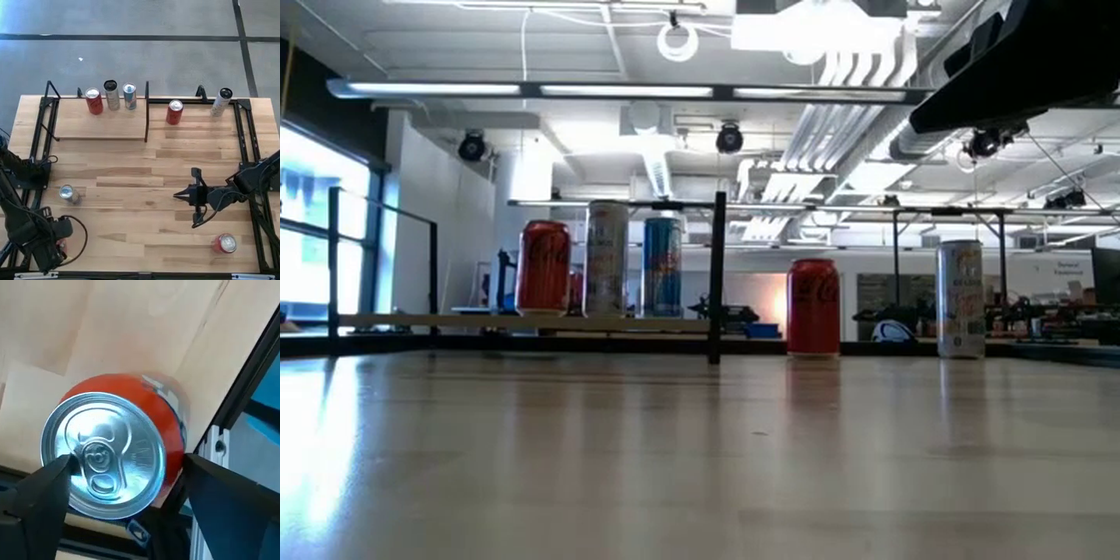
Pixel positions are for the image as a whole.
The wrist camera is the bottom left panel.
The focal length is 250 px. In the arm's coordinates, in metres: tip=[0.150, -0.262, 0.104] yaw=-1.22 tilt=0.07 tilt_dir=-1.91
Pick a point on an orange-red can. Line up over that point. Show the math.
Orange-red can: pixel (113, 459)
Spot straight below the gripper: (130, 466)
Error right in the picture: about -0.008 m
Error up in the picture: about 0.007 m
Picture right, in the arm's axes = (cos(yaw), sin(yaw)) = (cos(-1.22), sin(-1.22)) = (0.344, -0.939)
Picture up, in the arm's axes = (-sin(yaw), cos(yaw)) = (0.939, 0.344)
Move = error right * picture right + error up * picture up = -0.008 * (0.344, -0.939) + 0.007 * (0.939, 0.344) = (0.004, 0.010) m
Target = tip + move = (0.150, -0.262) + (0.004, 0.010) = (0.154, -0.252) m
Distance to move = sqrt(0.004^2 + 0.010^2) = 0.011 m
Already lined up (within 0.02 m)? 0.011 < 0.02, so yes
